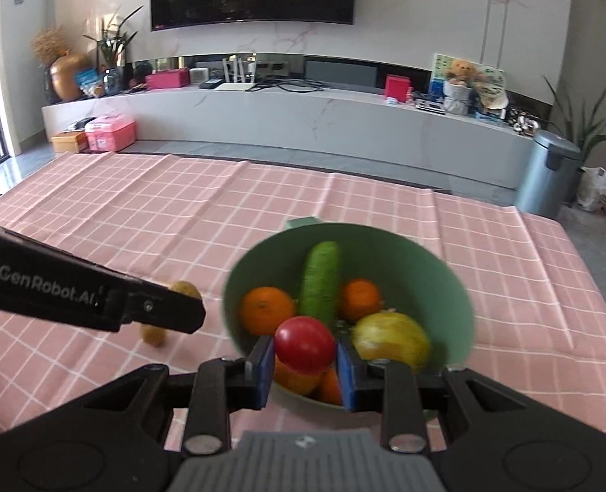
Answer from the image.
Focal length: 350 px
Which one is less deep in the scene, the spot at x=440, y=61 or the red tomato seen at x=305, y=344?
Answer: The red tomato seen at x=305, y=344
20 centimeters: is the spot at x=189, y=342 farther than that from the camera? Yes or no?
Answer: Yes
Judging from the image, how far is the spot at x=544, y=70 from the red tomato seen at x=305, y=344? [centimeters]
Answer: 207.7 centimeters
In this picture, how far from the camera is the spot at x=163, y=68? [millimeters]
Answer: 1927 millimeters
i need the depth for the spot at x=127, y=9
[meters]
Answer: 1.636 meters
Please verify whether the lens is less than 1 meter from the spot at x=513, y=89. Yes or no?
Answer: No
